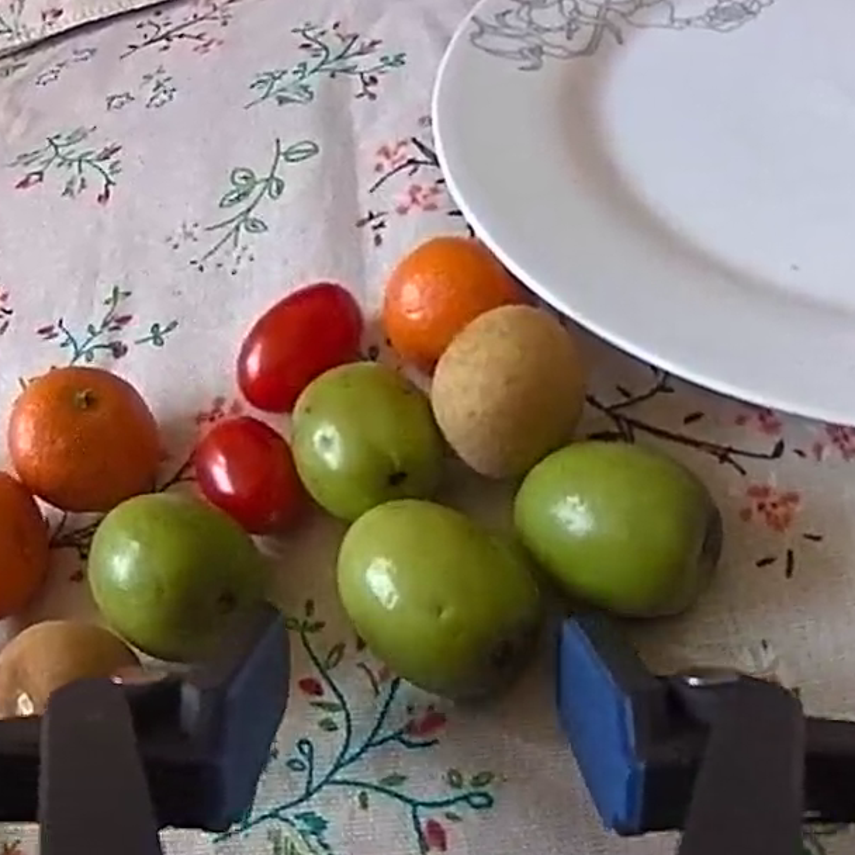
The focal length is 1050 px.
Can you tell me if the green fruit at (x=439, y=598) is right or left of the white plate at (x=854, y=169) in this shot?
Left
Is the green fruit at (x=439, y=598) less than 0.05 meters wide from edge to edge? Write 1 for yes and 0 for no.
1
As seen in the frame, should the green fruit at (x=439, y=598) be carried up or down to reach the white plate at (x=854, y=169)?
Up
